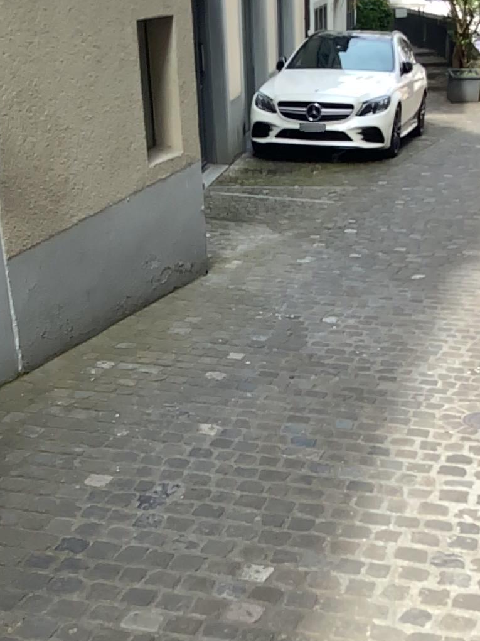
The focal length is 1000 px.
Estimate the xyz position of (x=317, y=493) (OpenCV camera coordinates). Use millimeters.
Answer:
(266, 590, 3354)

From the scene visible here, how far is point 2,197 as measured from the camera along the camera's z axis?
426cm

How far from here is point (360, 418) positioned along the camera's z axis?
13.0 feet

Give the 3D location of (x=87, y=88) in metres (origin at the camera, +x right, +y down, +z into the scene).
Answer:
(-0.73, -1.10, 4.86)

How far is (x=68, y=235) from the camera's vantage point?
15.8 ft

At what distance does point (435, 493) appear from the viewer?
3322mm

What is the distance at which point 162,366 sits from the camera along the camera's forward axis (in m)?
4.54

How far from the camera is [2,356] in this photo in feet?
14.3

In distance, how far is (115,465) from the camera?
11.7 feet

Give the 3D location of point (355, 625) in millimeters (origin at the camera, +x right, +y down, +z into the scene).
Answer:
(308, 812, 2601)

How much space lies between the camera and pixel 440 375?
4.39 m

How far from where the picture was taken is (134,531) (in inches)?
123
